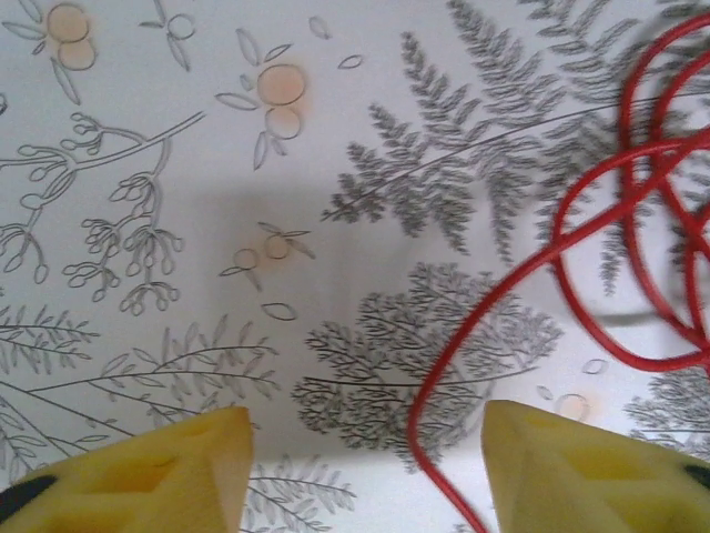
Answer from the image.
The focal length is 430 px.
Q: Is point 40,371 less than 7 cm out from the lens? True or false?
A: False
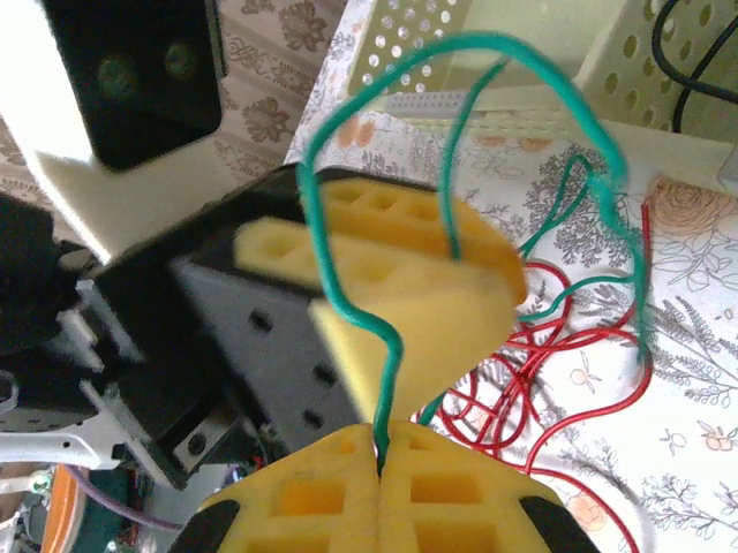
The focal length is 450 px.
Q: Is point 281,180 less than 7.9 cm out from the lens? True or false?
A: False
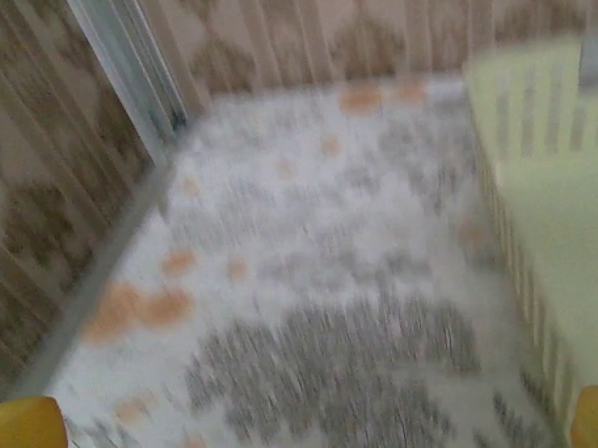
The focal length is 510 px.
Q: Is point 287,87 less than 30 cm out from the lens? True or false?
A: False
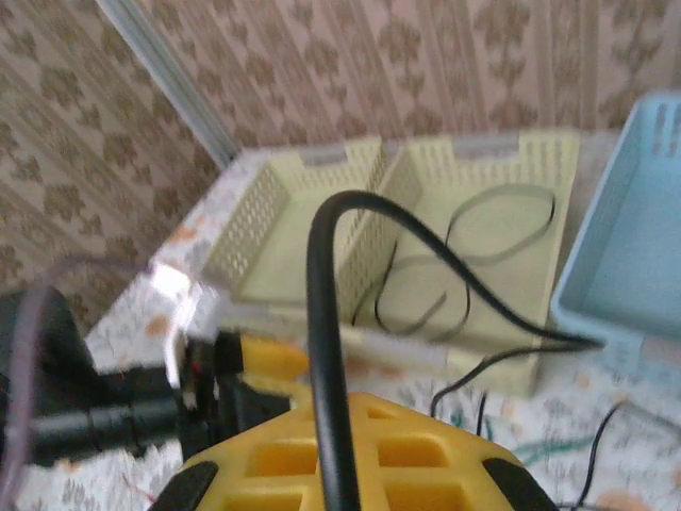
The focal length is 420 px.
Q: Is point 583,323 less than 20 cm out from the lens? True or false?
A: False
